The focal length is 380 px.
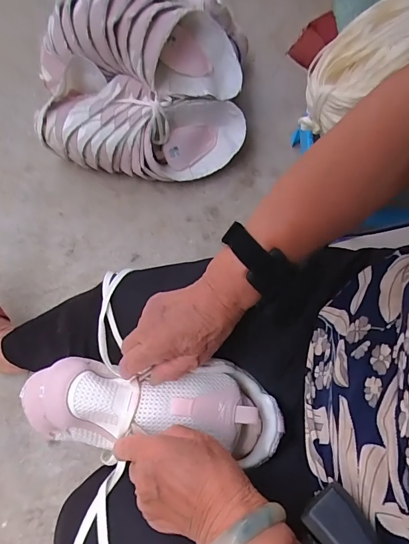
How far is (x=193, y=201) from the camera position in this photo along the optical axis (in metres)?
0.901

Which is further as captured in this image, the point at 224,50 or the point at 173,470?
the point at 224,50

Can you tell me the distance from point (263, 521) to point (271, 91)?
107.7 cm

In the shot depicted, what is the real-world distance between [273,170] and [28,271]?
58.7 centimetres

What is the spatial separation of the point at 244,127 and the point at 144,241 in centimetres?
33.5

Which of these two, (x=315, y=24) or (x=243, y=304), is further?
(x=315, y=24)

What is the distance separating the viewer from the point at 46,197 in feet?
2.941

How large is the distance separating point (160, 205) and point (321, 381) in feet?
2.118

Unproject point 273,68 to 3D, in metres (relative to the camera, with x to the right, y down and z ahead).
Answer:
(0.179, -0.526, 1.036)

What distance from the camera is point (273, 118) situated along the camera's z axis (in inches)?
44.63

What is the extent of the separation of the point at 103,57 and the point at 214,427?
76.4cm

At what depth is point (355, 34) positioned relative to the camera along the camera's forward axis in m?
0.597

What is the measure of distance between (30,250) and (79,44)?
42.9cm

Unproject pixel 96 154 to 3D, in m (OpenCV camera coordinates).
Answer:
(-0.226, -0.245, 0.829)

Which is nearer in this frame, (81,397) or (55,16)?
(81,397)

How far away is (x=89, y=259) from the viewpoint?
2.797 feet

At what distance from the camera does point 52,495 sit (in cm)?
66.2

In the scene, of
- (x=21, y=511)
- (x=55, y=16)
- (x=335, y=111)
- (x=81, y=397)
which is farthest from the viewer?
(x=55, y=16)

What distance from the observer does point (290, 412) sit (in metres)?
0.390

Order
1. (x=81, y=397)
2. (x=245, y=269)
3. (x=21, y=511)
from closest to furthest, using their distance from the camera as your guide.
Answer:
(x=245, y=269)
(x=81, y=397)
(x=21, y=511)

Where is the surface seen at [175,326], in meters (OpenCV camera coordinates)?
(-0.024, 0.046, 0.320)

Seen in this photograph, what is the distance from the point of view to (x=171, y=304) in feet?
1.121

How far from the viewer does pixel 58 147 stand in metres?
0.848
